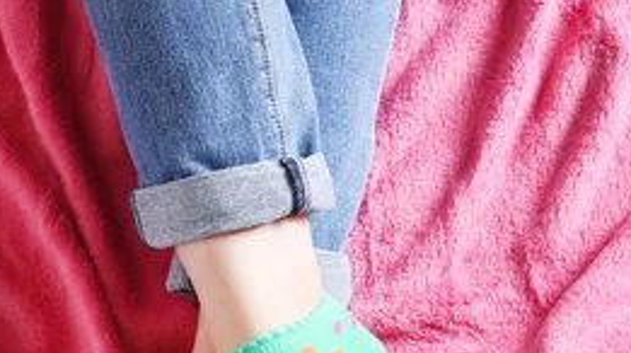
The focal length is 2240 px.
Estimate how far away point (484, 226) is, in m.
1.606
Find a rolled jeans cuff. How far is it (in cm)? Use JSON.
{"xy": [233, 199], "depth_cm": 136.3}
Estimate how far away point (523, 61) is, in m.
1.636
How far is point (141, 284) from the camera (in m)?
1.589
